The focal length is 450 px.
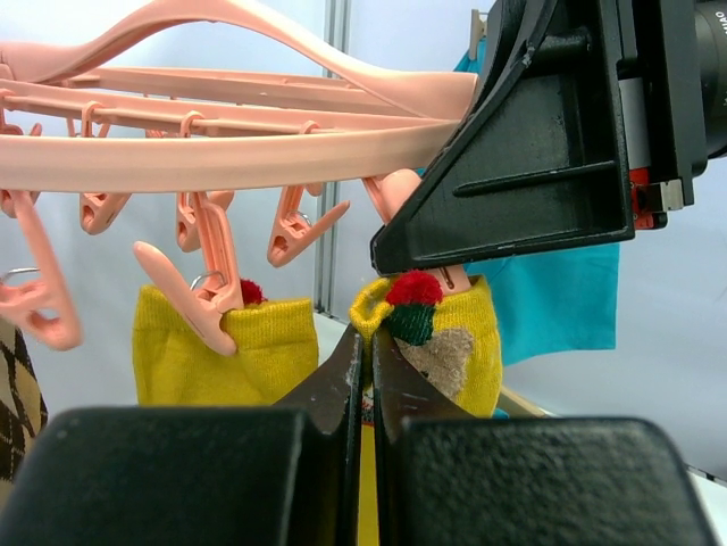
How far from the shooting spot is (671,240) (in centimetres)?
56.1

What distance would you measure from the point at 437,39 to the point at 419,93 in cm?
54.7

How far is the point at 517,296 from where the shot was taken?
400 mm

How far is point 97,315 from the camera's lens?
53.3cm

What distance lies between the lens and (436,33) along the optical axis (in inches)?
25.61

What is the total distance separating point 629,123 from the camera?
0.133m

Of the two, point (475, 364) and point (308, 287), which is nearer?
point (475, 364)

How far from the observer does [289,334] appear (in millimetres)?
182

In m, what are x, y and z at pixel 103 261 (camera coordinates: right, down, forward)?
(-0.316, -0.016, 0.524)

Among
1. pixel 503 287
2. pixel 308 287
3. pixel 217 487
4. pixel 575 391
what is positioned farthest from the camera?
pixel 308 287

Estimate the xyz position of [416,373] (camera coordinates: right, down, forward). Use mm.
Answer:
(10, 22, 100)

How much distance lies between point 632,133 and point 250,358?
0.150 meters

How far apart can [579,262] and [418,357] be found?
0.988ft

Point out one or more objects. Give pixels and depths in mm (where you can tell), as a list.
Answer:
- mustard-yellow sock (257, 366): 170 mm
- ring (227, 154)

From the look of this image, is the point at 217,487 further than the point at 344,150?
No

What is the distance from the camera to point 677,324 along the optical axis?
58.3 cm

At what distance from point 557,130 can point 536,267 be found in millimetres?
276

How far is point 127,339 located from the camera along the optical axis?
0.578 metres
